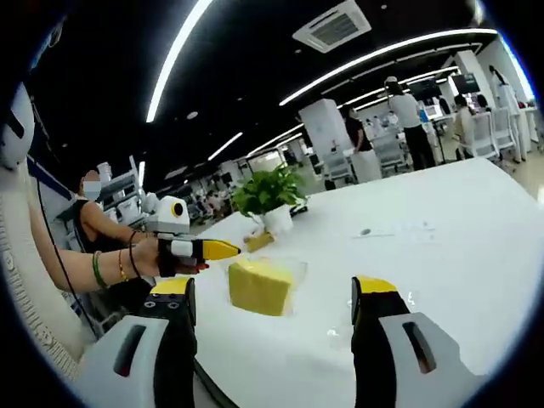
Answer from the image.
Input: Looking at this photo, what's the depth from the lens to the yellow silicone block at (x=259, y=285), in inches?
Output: Roughly 8.5 in.
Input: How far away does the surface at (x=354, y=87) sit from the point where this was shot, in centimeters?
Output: Looks like 472.8 cm.
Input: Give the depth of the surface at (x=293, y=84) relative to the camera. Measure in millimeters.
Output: Somewhere near 3589 mm.
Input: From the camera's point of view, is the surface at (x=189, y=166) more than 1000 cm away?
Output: No.
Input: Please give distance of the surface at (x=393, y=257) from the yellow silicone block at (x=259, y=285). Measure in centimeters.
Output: Somewhere around 35.2 cm.
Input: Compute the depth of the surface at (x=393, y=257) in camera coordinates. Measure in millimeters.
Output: Depth: 361 mm.
